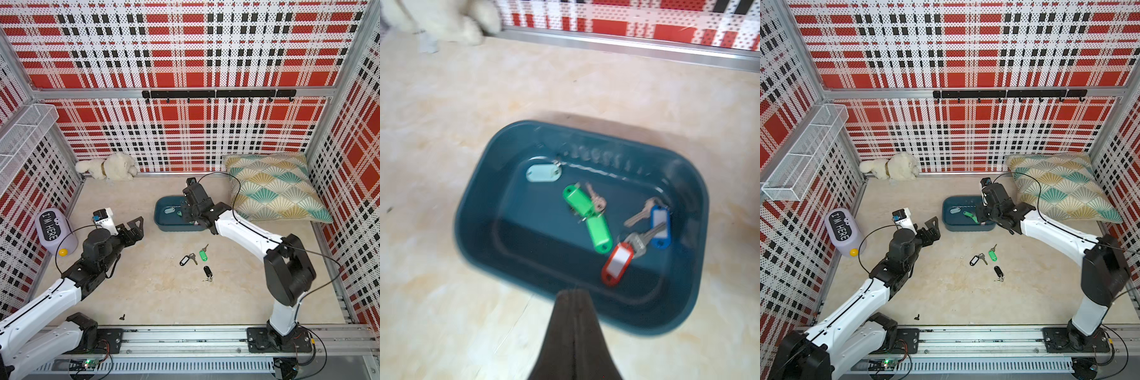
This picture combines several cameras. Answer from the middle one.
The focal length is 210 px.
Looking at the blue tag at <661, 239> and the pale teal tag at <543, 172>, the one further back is the pale teal tag.
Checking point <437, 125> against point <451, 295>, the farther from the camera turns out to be point <437, 125>.
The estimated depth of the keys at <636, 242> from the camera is 254 millimeters.
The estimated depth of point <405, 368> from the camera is 254 millimeters.
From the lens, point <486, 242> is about 275 millimeters away.
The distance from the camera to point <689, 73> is 327 millimeters.
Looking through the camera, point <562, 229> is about 276 millimeters away.
